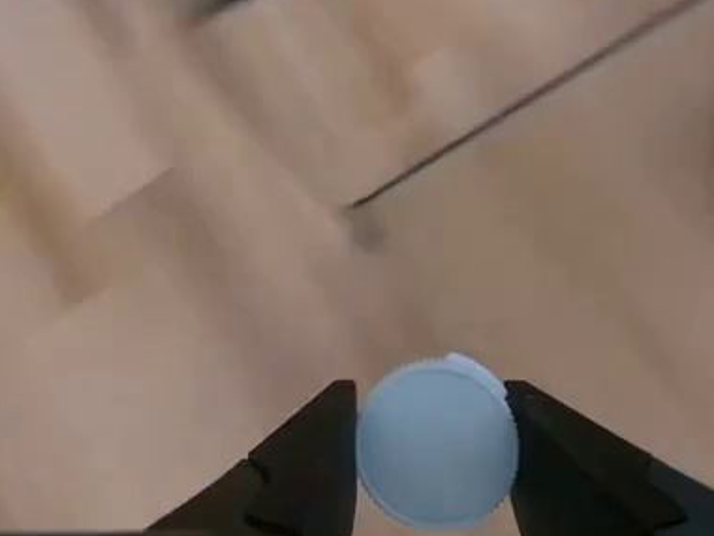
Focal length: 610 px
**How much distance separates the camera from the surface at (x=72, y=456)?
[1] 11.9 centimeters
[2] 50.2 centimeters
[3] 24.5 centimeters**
3

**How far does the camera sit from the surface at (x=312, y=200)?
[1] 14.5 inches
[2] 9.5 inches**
2

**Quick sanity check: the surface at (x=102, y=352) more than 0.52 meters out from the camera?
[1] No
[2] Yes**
1

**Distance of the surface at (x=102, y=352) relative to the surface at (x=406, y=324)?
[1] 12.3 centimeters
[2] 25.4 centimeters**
1

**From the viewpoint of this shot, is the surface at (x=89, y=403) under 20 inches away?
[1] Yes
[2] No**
1

